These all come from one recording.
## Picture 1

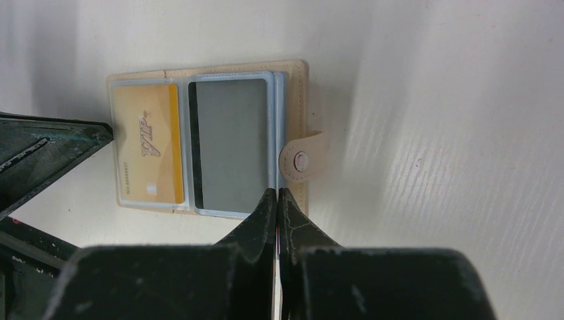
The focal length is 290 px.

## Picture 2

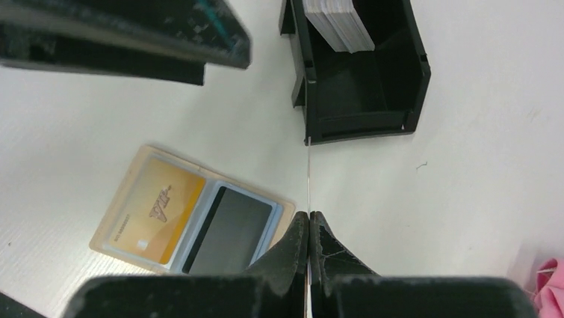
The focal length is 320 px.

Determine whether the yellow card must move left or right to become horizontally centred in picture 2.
right

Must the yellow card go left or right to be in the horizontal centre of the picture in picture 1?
right

